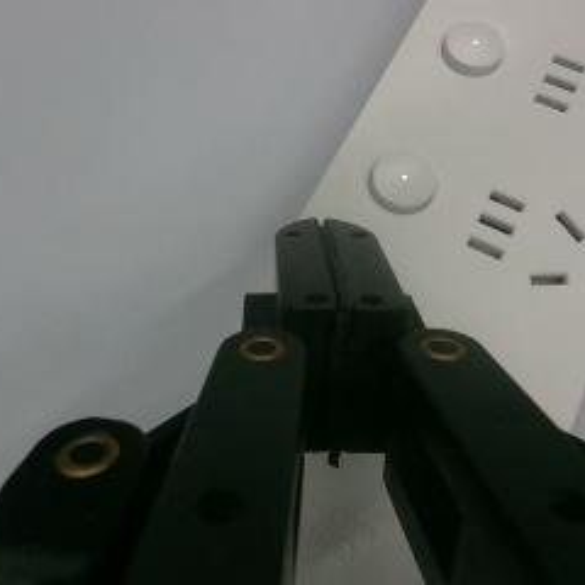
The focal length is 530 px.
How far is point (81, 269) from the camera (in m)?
0.150
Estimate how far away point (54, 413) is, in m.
0.135
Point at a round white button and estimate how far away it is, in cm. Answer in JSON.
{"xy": [474, 45], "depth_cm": 13.0}
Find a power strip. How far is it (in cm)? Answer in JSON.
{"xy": [496, 171], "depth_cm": 12.0}
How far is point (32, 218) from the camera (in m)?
0.156
